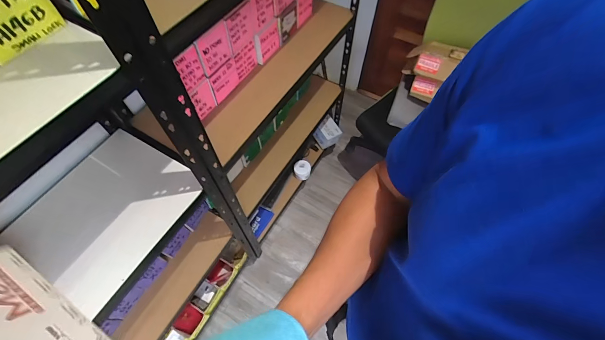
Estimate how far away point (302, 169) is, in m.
1.357
